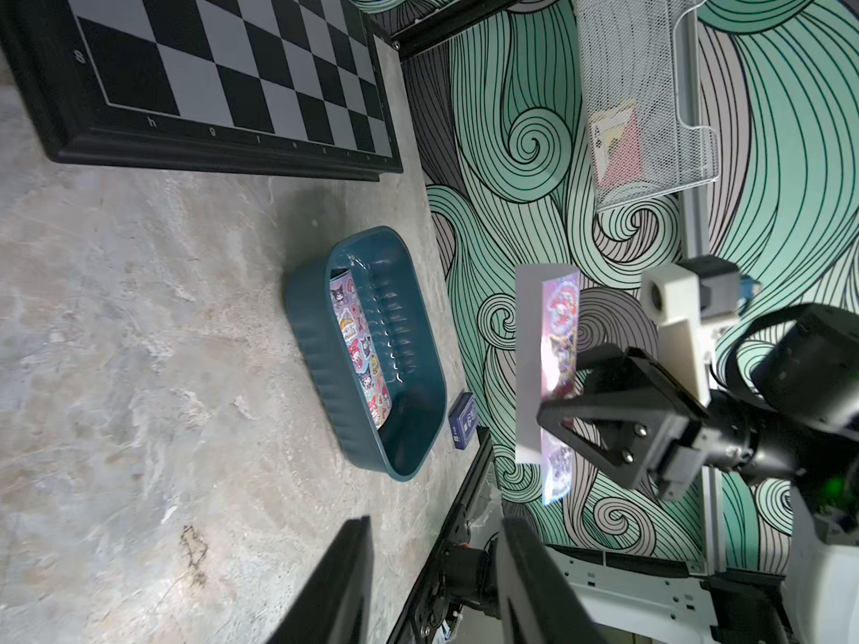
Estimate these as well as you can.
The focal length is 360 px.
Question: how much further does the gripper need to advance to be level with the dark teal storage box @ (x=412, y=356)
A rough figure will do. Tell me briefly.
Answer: About 0.35 meters along the axis.

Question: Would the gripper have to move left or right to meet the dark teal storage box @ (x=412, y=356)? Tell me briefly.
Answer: Left, as far as I can tell.

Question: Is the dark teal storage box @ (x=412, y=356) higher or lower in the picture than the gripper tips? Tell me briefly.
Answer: In the picture, the dark teal storage box @ (x=412, y=356) appears higher than the gripper tips.

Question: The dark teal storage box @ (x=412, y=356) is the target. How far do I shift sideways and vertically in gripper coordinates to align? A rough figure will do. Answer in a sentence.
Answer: Move 0.03 meters left and 0.16 meters down.

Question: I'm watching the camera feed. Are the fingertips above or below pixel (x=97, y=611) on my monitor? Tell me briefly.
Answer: In the picture, the fingertips are above pixel (x=97, y=611).

